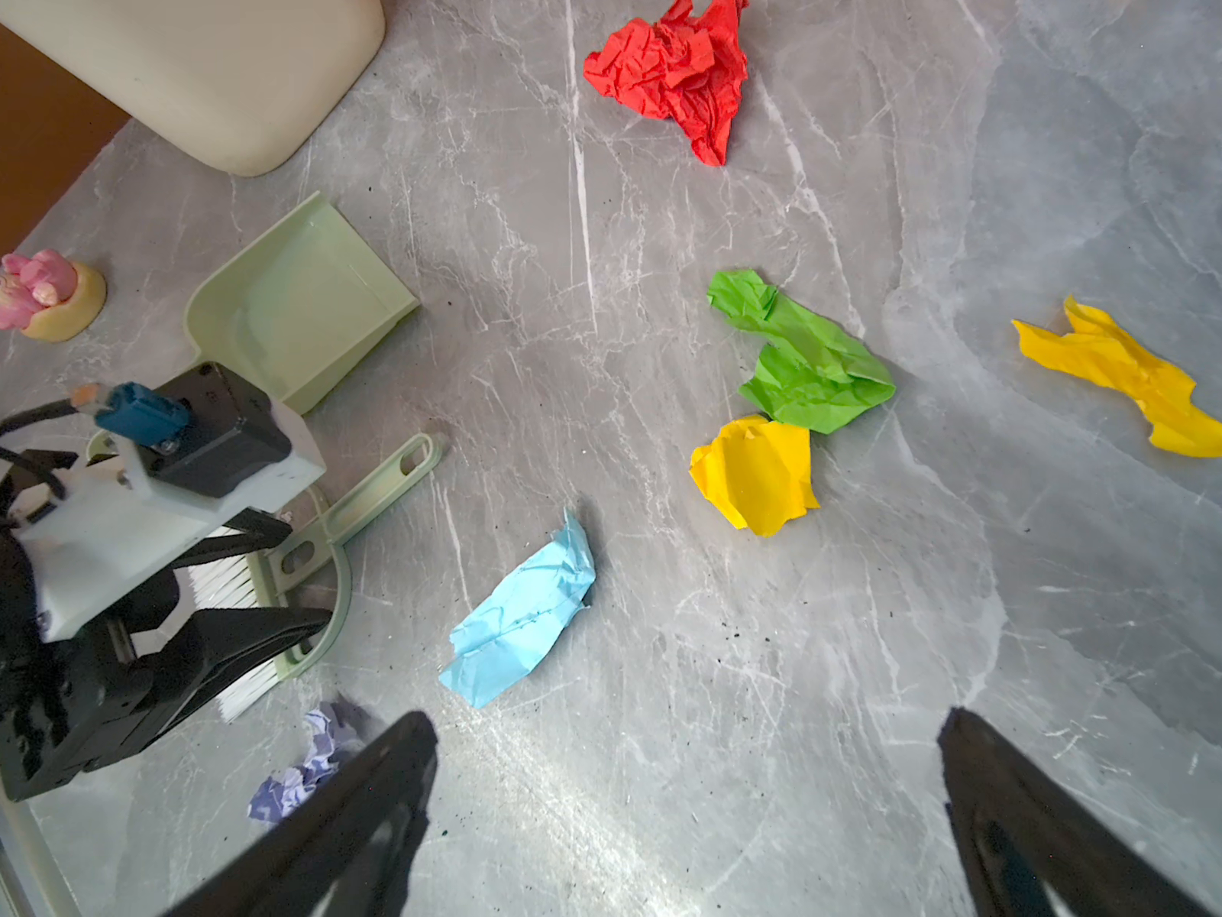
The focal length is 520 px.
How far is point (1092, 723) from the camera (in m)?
0.20
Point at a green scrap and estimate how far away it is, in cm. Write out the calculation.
Location: (819, 380)
Endpoints: (710, 299), (860, 413)
Size in the image = sqrt((860 - 710)^2 + (413 - 299)^2) = 188 px
Physical size ≈ 9.4 cm
Depth = focal length * physical size / size in the image = 520 * 9.4 / 188 = 26.0 cm
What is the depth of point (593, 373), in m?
0.28
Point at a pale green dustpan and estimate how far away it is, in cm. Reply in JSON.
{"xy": [304, 300], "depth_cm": 33.9}
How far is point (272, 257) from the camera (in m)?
0.35
